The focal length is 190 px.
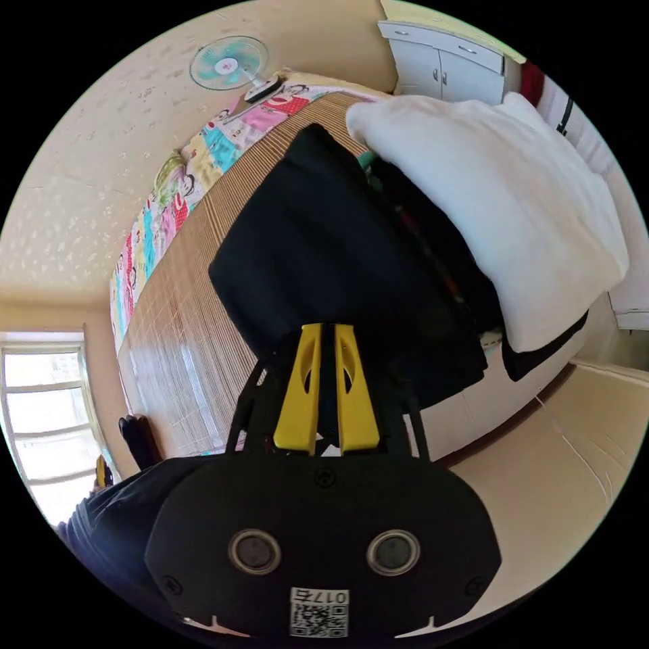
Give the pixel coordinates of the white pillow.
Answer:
(500, 203)

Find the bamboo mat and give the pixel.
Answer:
(169, 338)

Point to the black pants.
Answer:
(324, 270)

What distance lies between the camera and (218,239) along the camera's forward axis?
1.348ft
